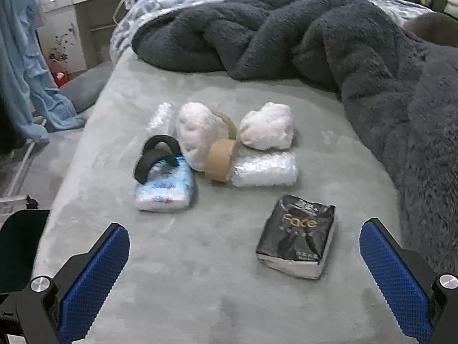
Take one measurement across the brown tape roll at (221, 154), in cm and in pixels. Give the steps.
True size ~ 4.4 cm
Edges: (213, 180), (227, 139)
Size in pixels = sqrt((227 - 213)**2 + (180 - 139)**2) = 43 px
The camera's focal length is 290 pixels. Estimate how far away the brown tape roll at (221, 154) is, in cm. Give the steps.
Depth = focal length * true size / size in pixels = 290 * 4.4 / 43 = 29.7 cm
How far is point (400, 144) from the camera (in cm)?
27.6
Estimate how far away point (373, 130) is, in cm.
33.2
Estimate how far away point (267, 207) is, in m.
0.27
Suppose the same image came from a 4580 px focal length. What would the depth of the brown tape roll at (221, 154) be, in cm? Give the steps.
Depth = focal length * true size / size in pixels = 4580 * 4.4 / 43 = 468.7 cm
